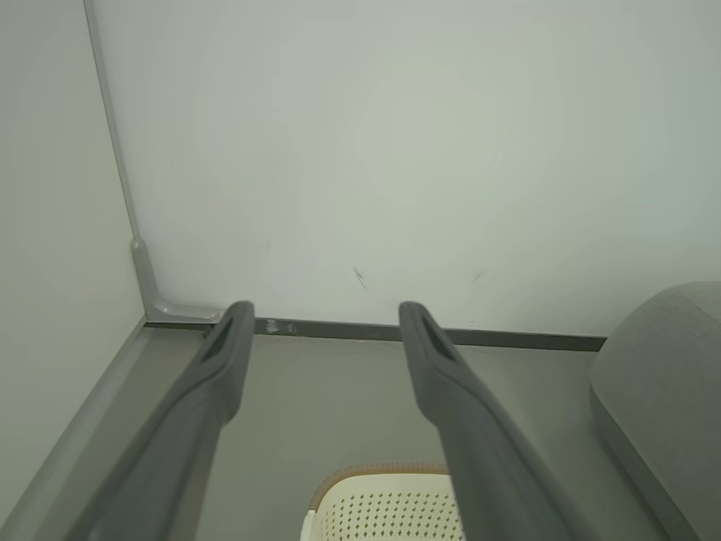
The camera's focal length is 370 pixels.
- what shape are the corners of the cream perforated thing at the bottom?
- rounded
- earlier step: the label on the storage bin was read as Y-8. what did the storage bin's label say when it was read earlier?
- the storage bin's label said Y-8.
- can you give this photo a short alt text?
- gripper above a cream perforated container on a grey floor
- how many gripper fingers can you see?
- there are two gripper fingers in view.
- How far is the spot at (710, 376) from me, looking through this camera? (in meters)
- About 0.512 meters.
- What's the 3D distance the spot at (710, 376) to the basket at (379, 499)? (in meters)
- About 0.471 meters.
